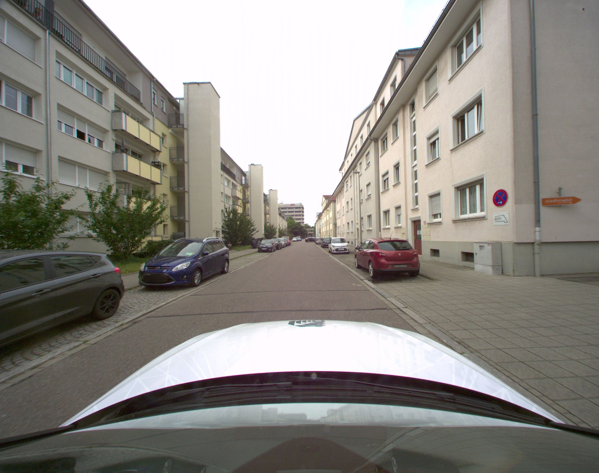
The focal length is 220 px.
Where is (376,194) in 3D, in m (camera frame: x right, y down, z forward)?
(6.42, -3.53, 19.89)

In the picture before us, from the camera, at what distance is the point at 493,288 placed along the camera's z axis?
5665 millimetres

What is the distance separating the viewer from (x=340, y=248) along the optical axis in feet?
64.0

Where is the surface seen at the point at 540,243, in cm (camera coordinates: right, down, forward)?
(747, 25, 707)

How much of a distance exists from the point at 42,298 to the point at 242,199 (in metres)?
41.1

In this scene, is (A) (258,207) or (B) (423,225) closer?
(B) (423,225)

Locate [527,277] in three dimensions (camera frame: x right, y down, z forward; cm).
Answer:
(672, 125, 674)

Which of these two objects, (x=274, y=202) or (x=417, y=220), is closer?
(x=417, y=220)

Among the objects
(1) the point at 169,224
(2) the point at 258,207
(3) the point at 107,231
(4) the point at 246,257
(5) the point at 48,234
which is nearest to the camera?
(5) the point at 48,234

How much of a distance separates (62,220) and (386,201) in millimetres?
18848

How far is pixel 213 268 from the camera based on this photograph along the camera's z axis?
921 cm

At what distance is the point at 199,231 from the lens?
20.7 m

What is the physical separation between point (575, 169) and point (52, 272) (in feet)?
44.1

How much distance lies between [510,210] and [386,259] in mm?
4145

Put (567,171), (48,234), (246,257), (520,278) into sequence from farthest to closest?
(246,257) > (48,234) > (567,171) > (520,278)

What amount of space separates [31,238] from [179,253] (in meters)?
4.95

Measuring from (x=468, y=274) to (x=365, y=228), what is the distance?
16293mm

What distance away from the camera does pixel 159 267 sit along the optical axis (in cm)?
699

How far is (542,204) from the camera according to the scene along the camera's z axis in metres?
6.98

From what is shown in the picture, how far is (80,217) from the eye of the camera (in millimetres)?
11331

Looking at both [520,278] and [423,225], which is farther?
[423,225]

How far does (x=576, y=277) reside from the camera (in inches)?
250

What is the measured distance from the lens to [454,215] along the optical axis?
9902mm
